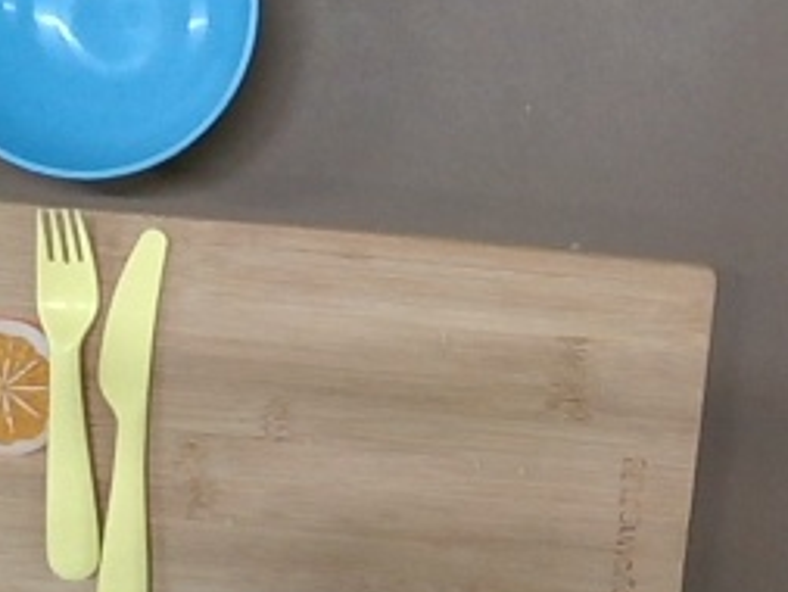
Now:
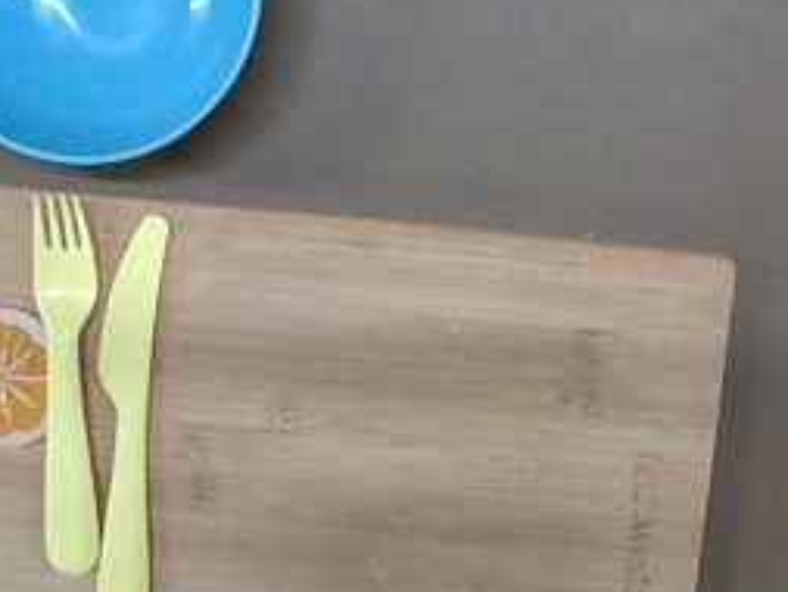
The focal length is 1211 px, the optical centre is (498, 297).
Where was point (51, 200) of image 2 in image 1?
[53, 215]
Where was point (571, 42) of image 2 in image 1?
[555, 60]
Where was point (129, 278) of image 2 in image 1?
[129, 290]
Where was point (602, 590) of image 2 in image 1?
out of view
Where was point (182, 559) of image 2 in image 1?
[180, 564]
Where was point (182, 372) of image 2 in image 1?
[180, 381]
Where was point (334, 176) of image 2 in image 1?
[328, 190]
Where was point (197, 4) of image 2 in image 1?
[195, 25]
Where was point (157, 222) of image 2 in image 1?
[156, 236]
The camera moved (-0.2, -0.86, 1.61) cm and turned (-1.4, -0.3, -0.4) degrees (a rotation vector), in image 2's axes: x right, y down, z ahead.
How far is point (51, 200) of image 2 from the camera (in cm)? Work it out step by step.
Match in image 1: (53, 215)
Lens distortion: small
With the camera's turn undone = (53, 215) rotated by (1.4, 0.3, 0.4) degrees = (60, 182)
Shift in y = 182 - 200 = -18 px
Pixels from centre = 182 - 297 = -115 px
Depth = (focal length * move down - pixels from centre * move ahead) / shift = (1211 * (-0.86) - (-115) * 1.61) / (-18) = (-1041.46 - (-185.15)) / (-18) = -856.31 / (-18) = 47.6 cm
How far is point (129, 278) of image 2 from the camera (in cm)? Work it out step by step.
Match in image 1: (129, 290)
Lens distortion: small
With the camera's turn undone = (129, 290) rotated by (1.4, 0.3, 0.4) degrees = (136, 258)
Shift in y = 258 - 278 = -20 px
Pixels from centre = 258 - 297 = -39 px
Depth = (focal length * move down - pixels from centre * move ahead) / shift = (1211 * (-0.86) - (-39) * 1.61) / (-20) = (-1041.46 - (-62.79)) / (-20) = -978.67 / (-20) = 48.9 cm
